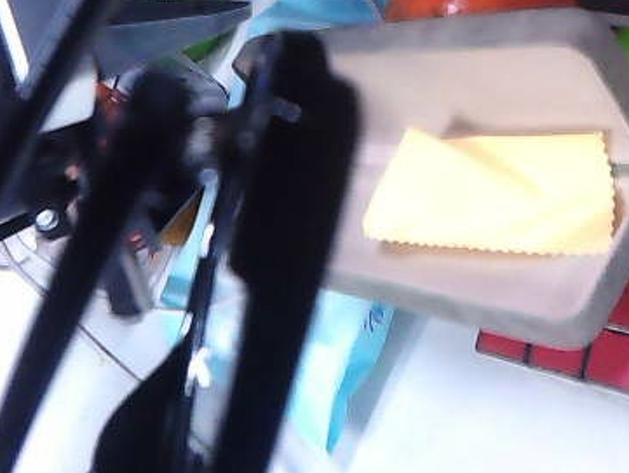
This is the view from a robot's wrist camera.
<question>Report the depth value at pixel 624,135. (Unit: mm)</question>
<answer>Around 263 mm</answer>
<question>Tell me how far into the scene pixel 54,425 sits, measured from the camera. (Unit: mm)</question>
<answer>Around 503 mm</answer>
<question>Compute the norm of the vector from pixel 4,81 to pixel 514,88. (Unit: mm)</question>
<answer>Around 163 mm</answer>
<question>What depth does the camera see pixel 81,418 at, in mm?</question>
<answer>Around 493 mm</answer>
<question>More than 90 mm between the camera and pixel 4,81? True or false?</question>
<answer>True</answer>
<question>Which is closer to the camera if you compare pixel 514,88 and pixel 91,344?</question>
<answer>Pixel 514,88</answer>
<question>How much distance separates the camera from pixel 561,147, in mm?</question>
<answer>Around 281 mm</answer>
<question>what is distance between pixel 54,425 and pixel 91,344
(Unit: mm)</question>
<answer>Around 54 mm</answer>
